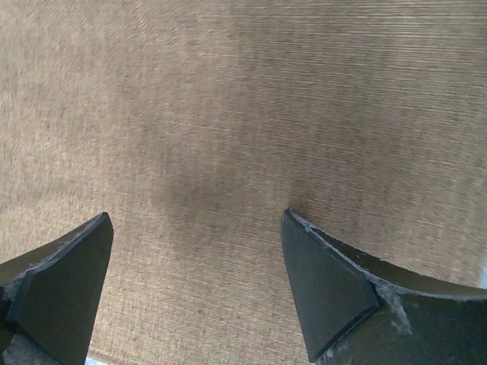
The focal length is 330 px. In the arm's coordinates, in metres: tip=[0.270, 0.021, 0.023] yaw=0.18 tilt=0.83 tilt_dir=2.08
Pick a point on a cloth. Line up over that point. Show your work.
Cloth: at (189, 115)
Spot straight below the gripper: (208, 213)
Offset right in the image ~ -0.009 m
Offset up in the image ~ 0.048 m
Image right, in the arm's axes = (cos(yaw), sin(yaw)) = (cos(0.18), sin(0.18)) = (0.984, 0.179)
Image up, in the arm's axes = (-sin(yaw), cos(yaw)) = (-0.179, 0.984)
Move = offset right * image right + offset up * image up = -0.009 * (0.984, 0.179) + 0.048 * (-0.179, 0.984) = (-0.017, 0.046) m
New position = tip + move = (0.270, 0.021) + (-0.017, 0.046) = (0.253, 0.067) m
Distance to move = sqrt((-0.017)**2 + 0.046**2) = 0.049 m
Lined up already (within 0.02 m)? 0.049 >= 0.02, so no
